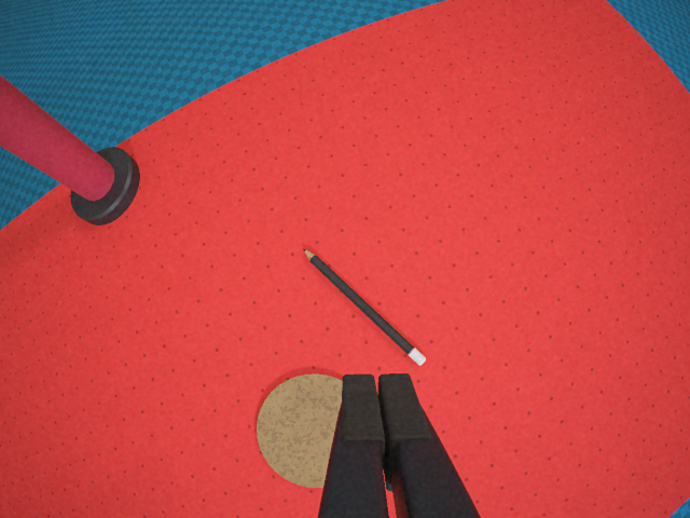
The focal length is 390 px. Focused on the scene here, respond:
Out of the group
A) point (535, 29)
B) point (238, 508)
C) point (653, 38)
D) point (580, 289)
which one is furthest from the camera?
point (653, 38)

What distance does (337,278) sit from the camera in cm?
33.4

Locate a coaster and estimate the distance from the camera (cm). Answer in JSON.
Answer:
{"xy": [300, 427], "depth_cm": 30.6}

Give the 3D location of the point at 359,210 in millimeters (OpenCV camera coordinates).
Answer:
(13, -43, 356)

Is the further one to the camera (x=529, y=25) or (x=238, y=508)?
(x=529, y=25)

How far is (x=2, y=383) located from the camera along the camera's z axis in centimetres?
33.6

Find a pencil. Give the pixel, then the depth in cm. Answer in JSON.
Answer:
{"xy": [366, 308], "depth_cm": 32.5}

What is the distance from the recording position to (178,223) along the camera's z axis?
1.206 feet

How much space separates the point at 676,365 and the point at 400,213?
0.329m

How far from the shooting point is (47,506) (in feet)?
0.967

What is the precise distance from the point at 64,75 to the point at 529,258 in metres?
2.119

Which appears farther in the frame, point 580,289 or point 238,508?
point 580,289

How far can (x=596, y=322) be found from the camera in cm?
31.2

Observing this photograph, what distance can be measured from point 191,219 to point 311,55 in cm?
23.0

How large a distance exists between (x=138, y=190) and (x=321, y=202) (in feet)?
0.669

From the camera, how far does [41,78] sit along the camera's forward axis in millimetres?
1480

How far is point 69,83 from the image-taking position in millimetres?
1429

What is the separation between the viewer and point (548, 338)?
1.028 ft

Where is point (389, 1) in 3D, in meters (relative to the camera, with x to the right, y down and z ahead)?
(0.192, -1.049, 1.372)
